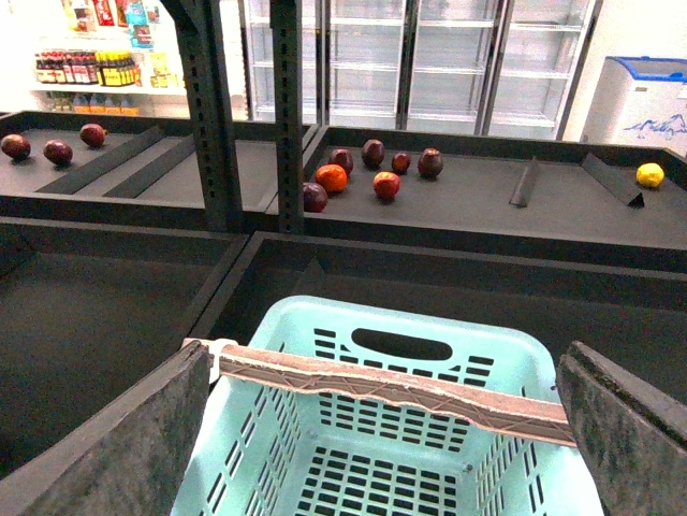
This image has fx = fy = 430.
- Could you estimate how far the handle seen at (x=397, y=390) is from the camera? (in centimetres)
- It's about 25.9 cm away.
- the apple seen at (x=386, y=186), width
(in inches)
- Probably around 2.9 in.
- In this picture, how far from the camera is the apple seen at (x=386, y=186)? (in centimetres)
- About 118.8 cm from the camera.
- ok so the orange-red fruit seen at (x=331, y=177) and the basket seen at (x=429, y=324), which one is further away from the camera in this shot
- I'd go with the orange-red fruit.
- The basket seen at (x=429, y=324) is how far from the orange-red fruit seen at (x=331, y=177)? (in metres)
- My estimate is 0.842 m.
